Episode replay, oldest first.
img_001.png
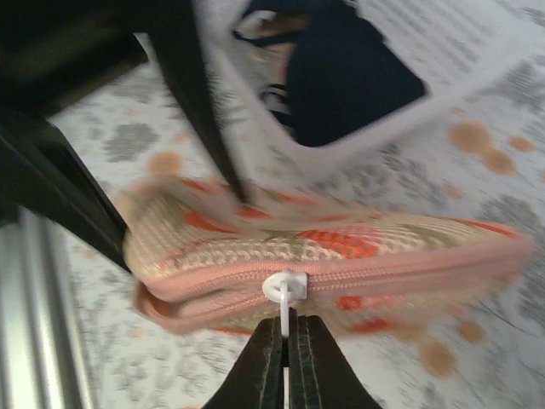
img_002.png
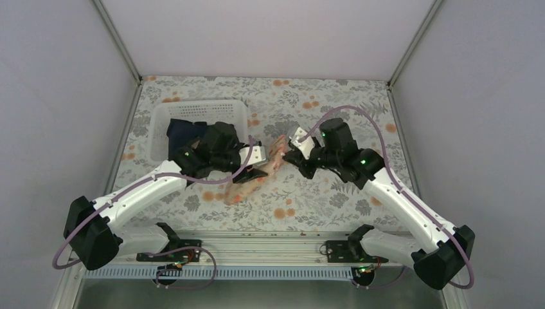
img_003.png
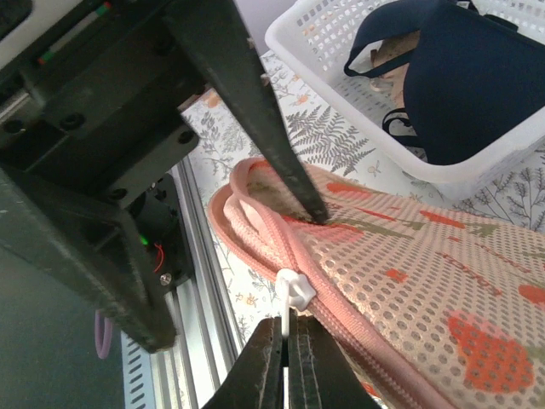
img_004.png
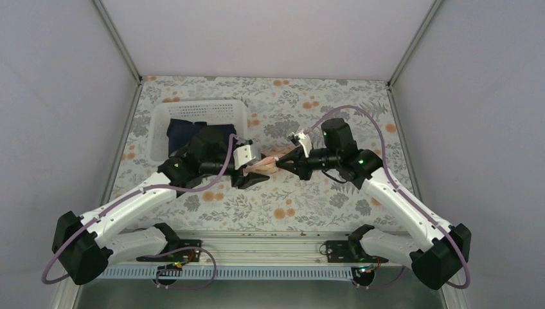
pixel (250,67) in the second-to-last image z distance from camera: 109 millimetres
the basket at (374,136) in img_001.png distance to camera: 283 millimetres
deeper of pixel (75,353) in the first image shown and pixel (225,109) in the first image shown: Pixel (225,109) in the first image shown
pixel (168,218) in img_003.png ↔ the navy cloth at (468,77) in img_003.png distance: 386 millimetres
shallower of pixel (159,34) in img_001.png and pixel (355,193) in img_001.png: Pixel (159,34) in img_001.png
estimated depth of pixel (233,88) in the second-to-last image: 109 millimetres
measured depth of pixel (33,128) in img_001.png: 133 millimetres
